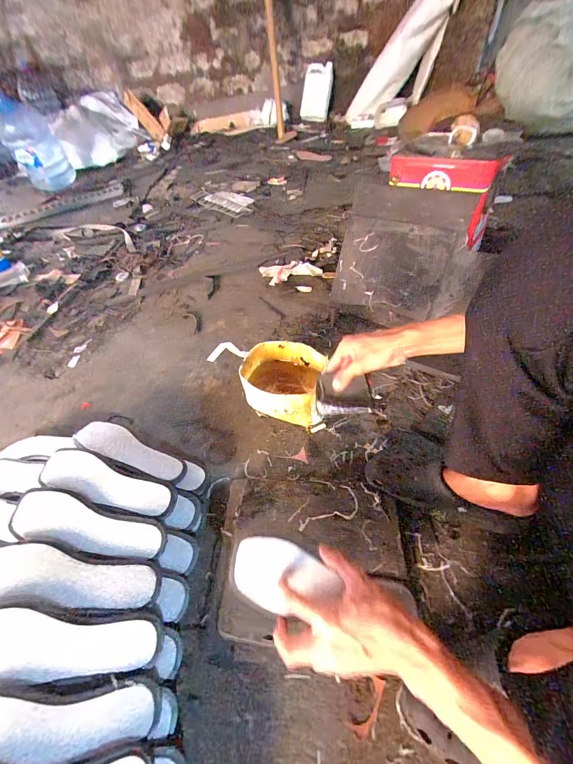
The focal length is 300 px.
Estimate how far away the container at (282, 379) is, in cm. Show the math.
Endpoints: (238, 369), (324, 369)
Real size ≈ 19.1 cm
Size in the image = 324 - 238 = 86 px
Distance = focal length * real size / size in the image = 300 * 19.1 / 86 = 66.6 cm
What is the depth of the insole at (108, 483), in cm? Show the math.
Endpoints: (46, 461), (172, 505)
Real size ≈ 23.9 cm
Size in the image = sqrt((172 - 46)^2 + (505 - 461)^2) = 133 px
Distance = focal length * real size / size in the image = 300 * 23.9 / 133 = 53.9 cm
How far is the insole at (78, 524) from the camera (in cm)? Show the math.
Endpoints: (14, 510), (166, 541)
Real size ≈ 25.5 cm
Size in the image = sqrt((166 - 14)^2 + (541 - 510)^2) = 155 px
Distance = focal length * real size / size in the image = 300 * 25.5 / 155 = 49.4 cm
